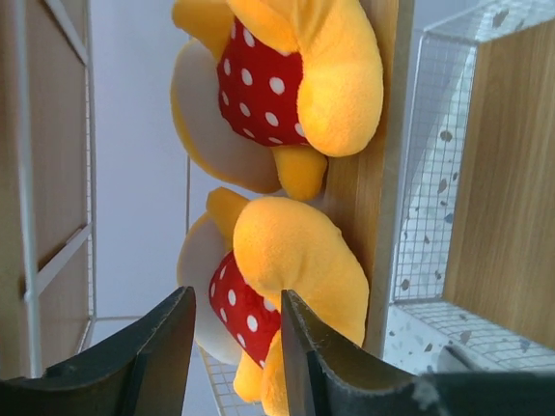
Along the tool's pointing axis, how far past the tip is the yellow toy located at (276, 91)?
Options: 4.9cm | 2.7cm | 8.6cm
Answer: 8.6cm
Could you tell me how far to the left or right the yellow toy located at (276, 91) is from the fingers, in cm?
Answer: right by 1.7cm
